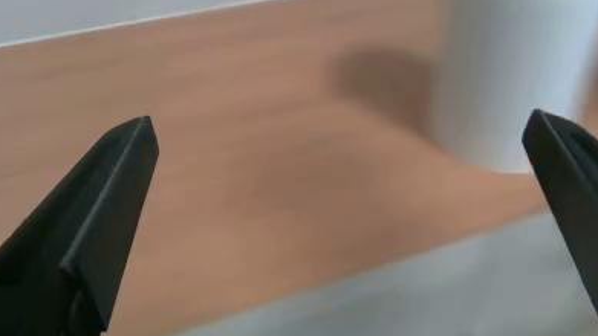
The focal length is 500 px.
Input: Please give distance of the counter seen at column 262, row 162 from the holder seen at column 522, row 55. Report lengths in cm.
Output: 28.4 cm.
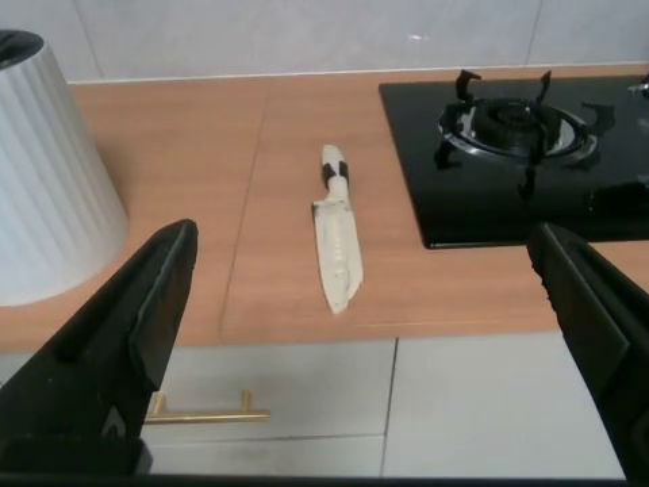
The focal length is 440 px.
Input: Please give distance of the surface at column 96, row 114 from the holder seen at column 3, row 161. Report lengths in cm.
Output: 37.9 cm.
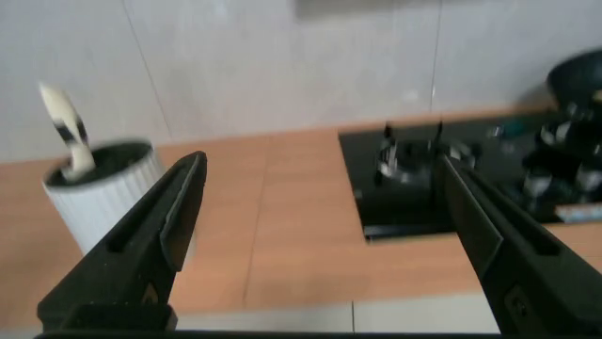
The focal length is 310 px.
Input: Please give distance of the holder seen at column 99, row 197 from the stove seen at column 424, row 184. Report lengths in cm.
Output: 54.7 cm.
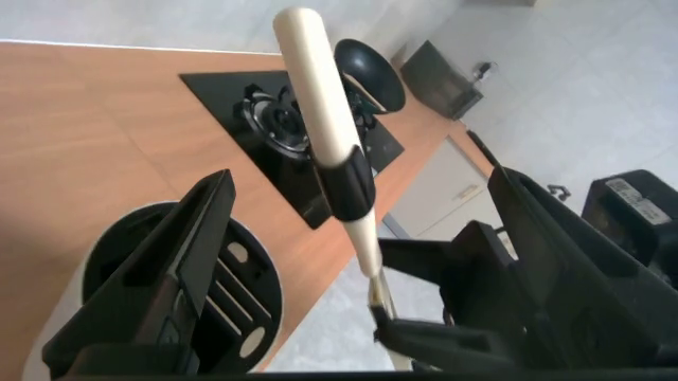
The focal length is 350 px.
Input: Please give distance of the dark round vessel seen at column 371, row 76 from the surface at column 236, row 267. Report lengths in cm.
Output: 82.3 cm.
